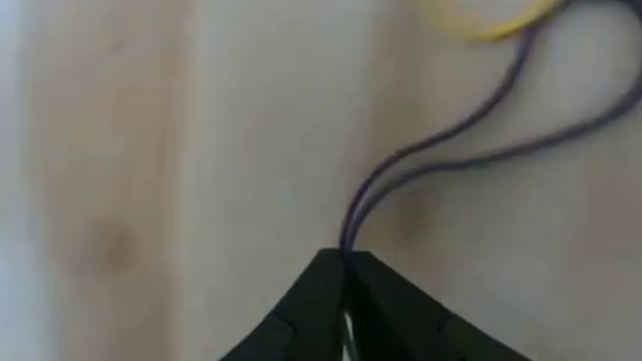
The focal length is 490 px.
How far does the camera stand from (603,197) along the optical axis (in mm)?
106

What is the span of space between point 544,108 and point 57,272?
13.4cm

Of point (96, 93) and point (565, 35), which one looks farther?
point (96, 93)

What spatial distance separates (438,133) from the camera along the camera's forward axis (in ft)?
0.356

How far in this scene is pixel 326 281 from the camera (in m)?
0.089

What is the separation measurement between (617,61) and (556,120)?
0.016 metres

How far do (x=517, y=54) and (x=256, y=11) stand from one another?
0.186 feet

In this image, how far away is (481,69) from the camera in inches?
4.07

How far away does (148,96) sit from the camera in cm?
11.7

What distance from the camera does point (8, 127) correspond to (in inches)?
4.96

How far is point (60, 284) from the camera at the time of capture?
5.40 inches

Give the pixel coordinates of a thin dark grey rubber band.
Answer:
[523, 124]

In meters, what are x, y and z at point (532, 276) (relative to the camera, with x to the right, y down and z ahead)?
(0.049, 0.022, 0.114)

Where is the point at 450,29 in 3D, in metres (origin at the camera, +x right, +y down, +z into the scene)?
(0.027, -0.032, 0.102)

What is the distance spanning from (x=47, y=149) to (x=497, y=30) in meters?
0.115

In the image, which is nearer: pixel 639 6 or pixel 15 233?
pixel 639 6

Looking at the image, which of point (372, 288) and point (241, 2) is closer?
point (372, 288)

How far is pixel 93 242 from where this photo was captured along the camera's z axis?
131mm
